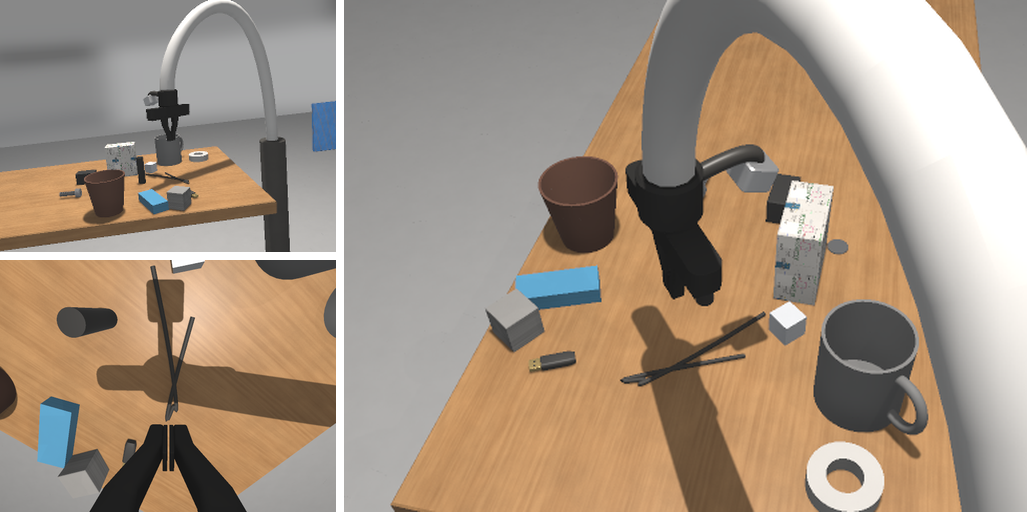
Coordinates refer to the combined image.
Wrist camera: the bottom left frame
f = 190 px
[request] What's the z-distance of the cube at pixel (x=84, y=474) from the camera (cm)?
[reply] 22.9 cm
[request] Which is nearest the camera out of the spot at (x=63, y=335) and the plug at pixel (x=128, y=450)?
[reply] the spot at (x=63, y=335)
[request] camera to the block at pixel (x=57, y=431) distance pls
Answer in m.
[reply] 0.230 m
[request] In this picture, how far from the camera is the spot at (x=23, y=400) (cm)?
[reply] 24.0 cm
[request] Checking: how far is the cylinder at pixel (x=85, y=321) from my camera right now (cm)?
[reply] 12.9 cm
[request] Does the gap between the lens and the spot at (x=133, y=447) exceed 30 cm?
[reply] no
